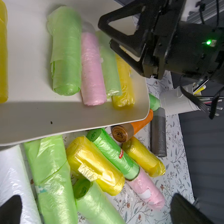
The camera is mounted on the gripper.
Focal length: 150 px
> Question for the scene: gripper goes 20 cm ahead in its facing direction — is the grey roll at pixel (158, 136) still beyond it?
Yes.
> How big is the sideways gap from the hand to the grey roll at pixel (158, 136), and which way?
Around 0.196 m to the right.
